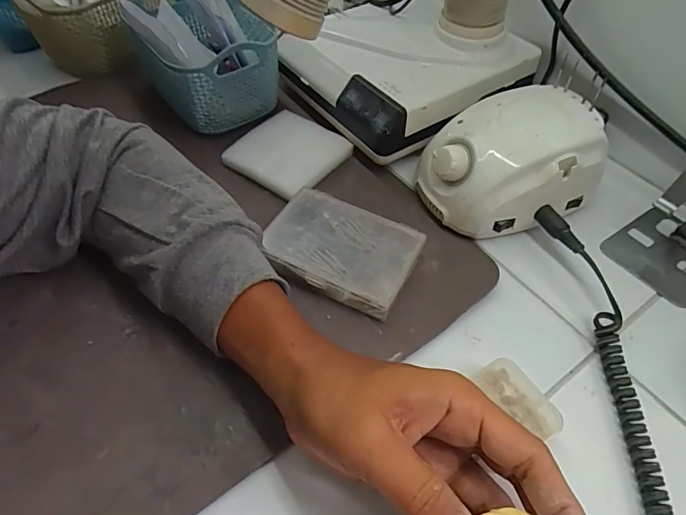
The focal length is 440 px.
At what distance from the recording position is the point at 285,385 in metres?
0.25

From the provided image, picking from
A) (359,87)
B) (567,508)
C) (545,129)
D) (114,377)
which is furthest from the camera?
(359,87)

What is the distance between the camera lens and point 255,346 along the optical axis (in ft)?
0.85

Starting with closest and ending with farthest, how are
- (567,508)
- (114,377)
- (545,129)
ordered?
(567,508), (114,377), (545,129)

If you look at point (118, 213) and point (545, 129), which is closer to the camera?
point (118, 213)

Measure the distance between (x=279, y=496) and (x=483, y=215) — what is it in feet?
0.83

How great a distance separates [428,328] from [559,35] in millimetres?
315

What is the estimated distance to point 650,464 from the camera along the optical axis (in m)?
0.26

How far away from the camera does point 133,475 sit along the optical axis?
26.5 centimetres

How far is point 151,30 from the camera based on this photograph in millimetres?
405

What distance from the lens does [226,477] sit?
265 mm

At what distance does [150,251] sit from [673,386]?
1.224ft

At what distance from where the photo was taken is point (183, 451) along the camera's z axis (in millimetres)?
273

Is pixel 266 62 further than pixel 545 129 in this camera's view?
Yes

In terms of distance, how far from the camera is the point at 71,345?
31.8 cm

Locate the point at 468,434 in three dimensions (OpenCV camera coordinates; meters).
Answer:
(0.062, 0.088, 0.218)

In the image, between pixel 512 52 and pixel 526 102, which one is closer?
pixel 526 102

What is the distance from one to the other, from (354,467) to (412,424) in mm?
37

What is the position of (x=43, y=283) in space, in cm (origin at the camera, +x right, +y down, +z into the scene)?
(-23.5, 2.0, 34.3)

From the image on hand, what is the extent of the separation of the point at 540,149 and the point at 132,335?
340 mm

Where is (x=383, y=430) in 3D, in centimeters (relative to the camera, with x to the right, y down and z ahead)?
(1.9, 8.1, 20.3)

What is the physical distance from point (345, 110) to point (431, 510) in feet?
1.13

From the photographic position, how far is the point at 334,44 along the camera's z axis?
0.45 meters
